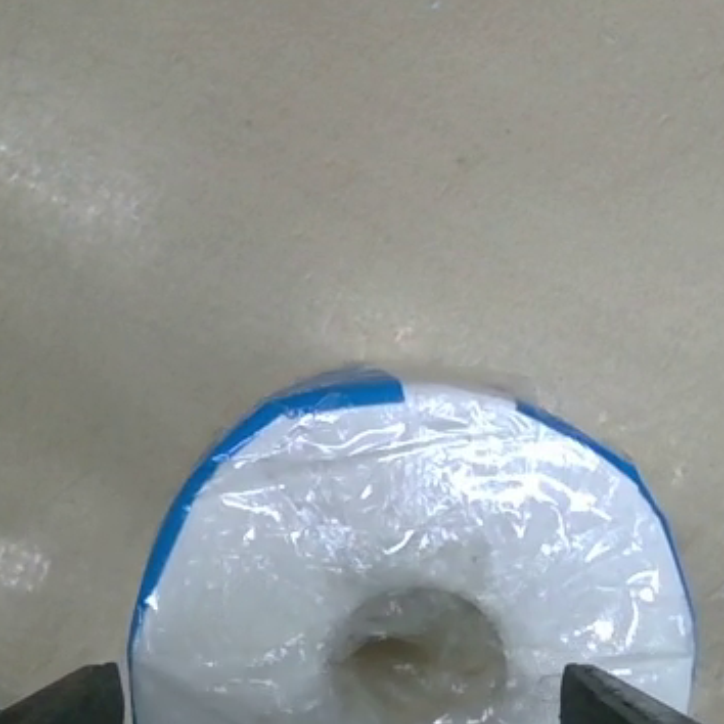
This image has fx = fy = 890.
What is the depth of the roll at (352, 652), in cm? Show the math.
Real size ~ 10.3 cm
Edge pixels: (129, 649), (692, 659)
Size in pixels = sqrt((692 - 129)**2 + (659 - 649)**2) = 563 px
Depth = focal length * real size / size in pixels = 890 * 10.3 / 563 = 16.3 cm
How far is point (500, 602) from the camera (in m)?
0.160
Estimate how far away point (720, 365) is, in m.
0.266
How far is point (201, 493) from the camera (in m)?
0.155
